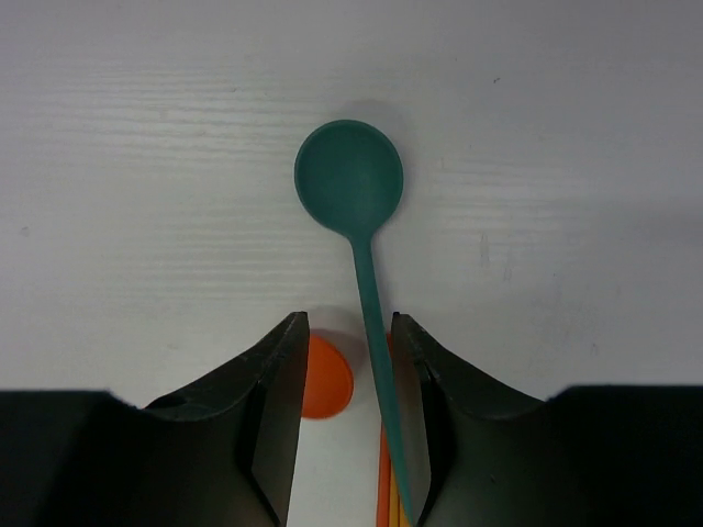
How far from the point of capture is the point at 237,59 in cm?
16.8

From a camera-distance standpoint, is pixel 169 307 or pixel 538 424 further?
pixel 169 307

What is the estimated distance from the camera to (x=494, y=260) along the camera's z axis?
173 mm

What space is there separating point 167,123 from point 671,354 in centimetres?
22.5

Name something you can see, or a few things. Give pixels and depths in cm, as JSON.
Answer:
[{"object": "teal spoon", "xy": [349, 176], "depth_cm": 16.0}]

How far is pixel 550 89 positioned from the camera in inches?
6.27

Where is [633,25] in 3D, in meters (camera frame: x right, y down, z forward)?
(0.102, -0.084, 0.153)

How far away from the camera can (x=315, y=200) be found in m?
0.165

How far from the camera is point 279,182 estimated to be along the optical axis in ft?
0.575

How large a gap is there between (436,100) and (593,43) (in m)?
0.059

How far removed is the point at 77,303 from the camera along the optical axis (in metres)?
0.194

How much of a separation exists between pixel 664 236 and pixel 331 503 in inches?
7.18

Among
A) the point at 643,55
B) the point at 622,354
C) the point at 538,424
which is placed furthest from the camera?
the point at 622,354

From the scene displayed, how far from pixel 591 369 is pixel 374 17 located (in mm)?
165

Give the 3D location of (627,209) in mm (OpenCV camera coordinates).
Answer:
(108, -20, 165)

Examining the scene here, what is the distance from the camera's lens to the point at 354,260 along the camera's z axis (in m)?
0.173

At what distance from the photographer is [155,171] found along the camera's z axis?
0.588ft
